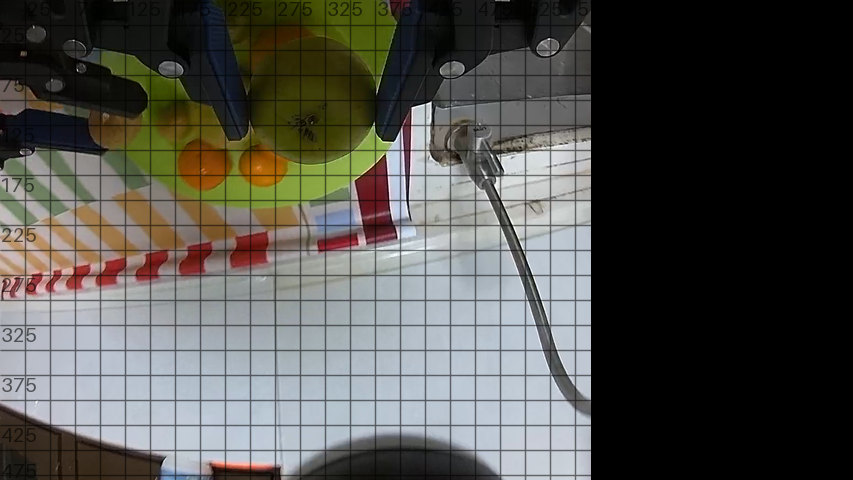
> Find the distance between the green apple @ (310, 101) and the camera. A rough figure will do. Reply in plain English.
About 99 mm.
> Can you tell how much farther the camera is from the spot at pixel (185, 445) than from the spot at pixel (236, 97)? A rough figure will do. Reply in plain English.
It's 196 mm deeper.
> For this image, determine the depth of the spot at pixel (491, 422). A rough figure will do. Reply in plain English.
I'd estimate 230 mm.
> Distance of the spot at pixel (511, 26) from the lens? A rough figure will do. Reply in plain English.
Close to 56 mm.
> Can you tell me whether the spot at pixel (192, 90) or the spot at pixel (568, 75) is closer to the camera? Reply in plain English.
The spot at pixel (192, 90) is closer to the camera.
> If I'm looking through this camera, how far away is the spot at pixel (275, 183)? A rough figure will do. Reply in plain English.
262 mm or so.
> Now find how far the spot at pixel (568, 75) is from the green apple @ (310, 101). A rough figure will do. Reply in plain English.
Approximately 300 mm.
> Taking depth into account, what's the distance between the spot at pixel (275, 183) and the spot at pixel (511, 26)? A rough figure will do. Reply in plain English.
It comes to 217 mm.
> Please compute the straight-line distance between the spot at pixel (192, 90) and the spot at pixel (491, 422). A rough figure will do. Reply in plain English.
Best guess: 322 mm.
